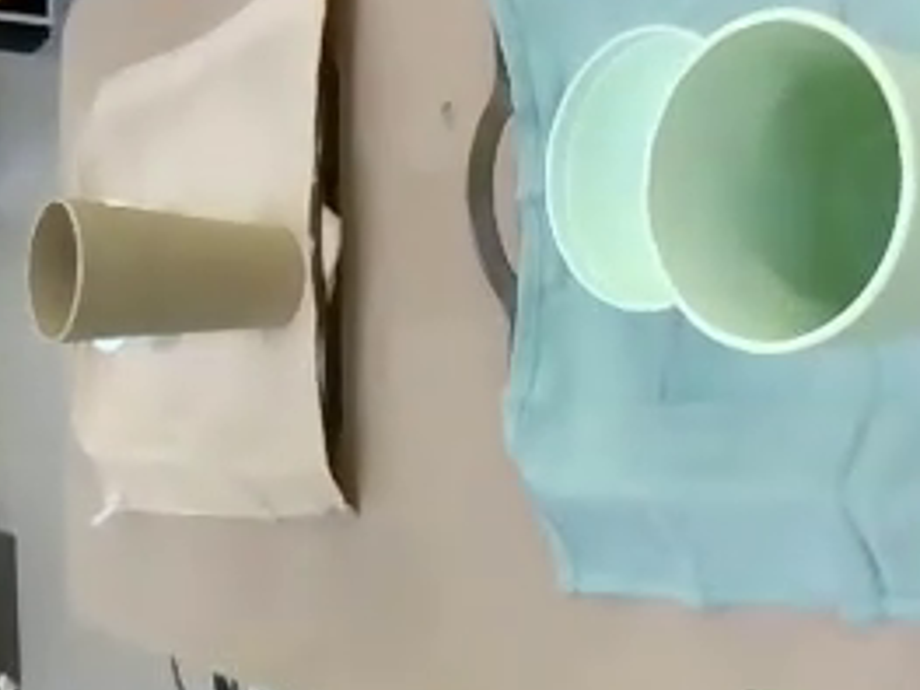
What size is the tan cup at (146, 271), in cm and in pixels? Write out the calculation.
True size ≈ 17.0 cm
Opposite edges: (29, 271), (306, 271)
Size in the image = 306 - 29 = 277 px
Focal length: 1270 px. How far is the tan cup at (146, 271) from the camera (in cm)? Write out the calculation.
Distance = focal length * true size / size in the image = 1270 * 17.0 / 277 = 77.9 cm
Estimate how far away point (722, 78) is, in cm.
33.1
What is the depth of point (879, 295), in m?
0.282
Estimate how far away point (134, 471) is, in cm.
98.1
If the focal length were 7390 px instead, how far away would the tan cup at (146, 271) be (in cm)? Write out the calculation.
Distance = focal length * true size / size in the image = 7390 * 17.0 / 277 = 453.5 cm
